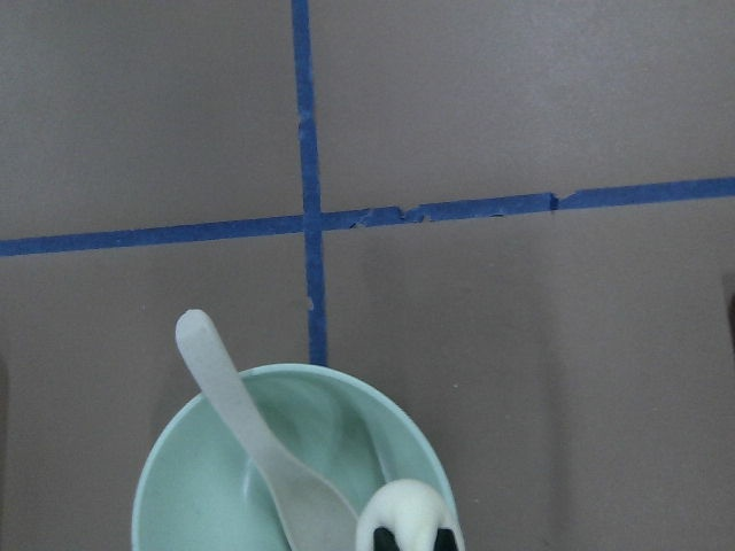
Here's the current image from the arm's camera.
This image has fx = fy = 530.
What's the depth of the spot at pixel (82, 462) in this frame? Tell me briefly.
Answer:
Around 29 centimeters.
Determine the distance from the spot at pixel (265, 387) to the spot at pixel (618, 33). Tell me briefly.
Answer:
Close to 25 centimeters.
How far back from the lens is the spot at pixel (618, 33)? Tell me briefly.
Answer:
Somewhere near 28 centimeters.
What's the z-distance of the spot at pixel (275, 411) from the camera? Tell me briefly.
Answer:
Depth: 26 centimeters.
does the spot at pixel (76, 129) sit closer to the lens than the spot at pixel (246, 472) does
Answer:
No
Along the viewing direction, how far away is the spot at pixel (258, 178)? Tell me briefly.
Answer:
That's 30 centimeters.
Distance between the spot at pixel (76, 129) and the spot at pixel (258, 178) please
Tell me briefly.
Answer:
It comes to 12 centimeters.
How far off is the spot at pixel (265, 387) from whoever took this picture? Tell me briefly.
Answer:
About 25 centimeters from the camera.
